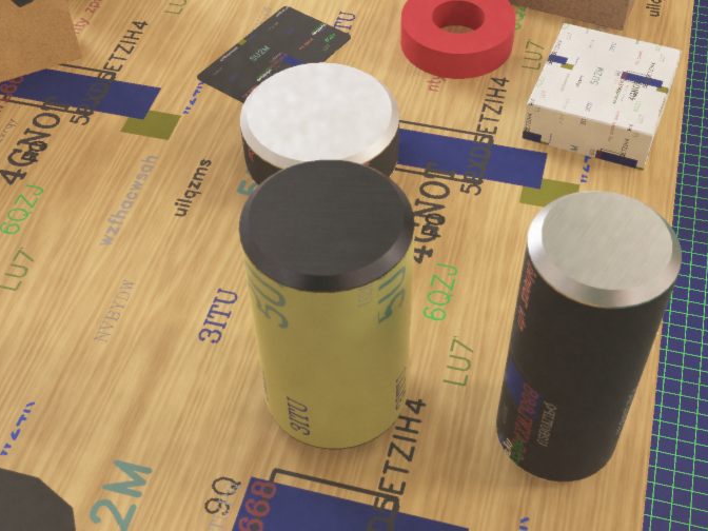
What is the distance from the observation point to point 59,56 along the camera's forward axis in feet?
2.053

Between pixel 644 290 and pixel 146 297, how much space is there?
0.861 feet

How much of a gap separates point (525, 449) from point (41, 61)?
0.378m

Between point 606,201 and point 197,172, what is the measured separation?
0.880ft

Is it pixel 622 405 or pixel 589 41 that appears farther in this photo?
pixel 589 41

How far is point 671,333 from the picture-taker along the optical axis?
1390 mm

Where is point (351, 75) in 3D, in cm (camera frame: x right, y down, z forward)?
(-0.1, -10.4, 56.7)

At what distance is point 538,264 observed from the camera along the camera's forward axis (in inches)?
14.07

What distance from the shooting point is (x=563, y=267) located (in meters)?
0.353

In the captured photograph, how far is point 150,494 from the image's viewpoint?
1.472 feet

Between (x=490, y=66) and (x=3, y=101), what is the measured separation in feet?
0.947

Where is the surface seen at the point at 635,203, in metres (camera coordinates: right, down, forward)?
(0.101, -0.022, 0.370)

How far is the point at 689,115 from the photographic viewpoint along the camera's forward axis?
1.655 meters

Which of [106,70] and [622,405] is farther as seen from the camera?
[106,70]

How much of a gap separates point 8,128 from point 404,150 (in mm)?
228

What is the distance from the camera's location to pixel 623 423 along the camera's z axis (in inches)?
16.79

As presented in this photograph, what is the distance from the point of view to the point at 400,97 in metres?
0.607

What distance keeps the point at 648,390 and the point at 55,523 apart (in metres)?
0.279

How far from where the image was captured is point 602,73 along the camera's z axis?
1.890 feet

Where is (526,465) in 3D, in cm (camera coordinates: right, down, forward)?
(7.4, 8.5, 44.4)
